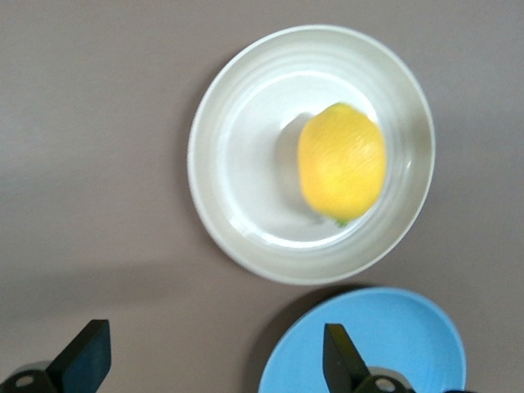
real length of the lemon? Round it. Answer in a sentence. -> The span of the lemon along its longest direction is 3 inches.
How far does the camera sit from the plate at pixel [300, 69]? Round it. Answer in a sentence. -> In this image, the depth of the plate at pixel [300, 69] is roughly 11 inches.
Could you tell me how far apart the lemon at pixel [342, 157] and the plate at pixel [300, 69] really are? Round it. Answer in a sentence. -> The segment joining the lemon at pixel [342, 157] and the plate at pixel [300, 69] has a length of 4 inches.
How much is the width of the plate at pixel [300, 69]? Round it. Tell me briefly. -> In reality, the plate at pixel [300, 69] is 8 inches wide.
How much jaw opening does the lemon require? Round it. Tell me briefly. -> The breadth of the lemon is about 2 inches.
